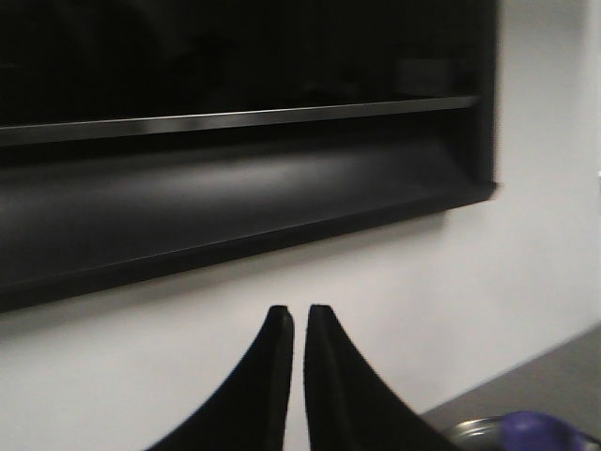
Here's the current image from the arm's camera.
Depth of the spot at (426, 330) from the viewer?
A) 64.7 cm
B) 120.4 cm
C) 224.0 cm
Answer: A
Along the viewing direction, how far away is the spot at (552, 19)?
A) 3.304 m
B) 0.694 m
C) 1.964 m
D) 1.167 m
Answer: B
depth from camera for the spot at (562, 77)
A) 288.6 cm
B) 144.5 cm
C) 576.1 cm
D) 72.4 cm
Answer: D
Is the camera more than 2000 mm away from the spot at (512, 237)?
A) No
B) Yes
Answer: A
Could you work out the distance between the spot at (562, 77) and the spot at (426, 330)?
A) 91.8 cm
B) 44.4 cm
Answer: B
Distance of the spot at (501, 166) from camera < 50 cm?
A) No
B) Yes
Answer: A
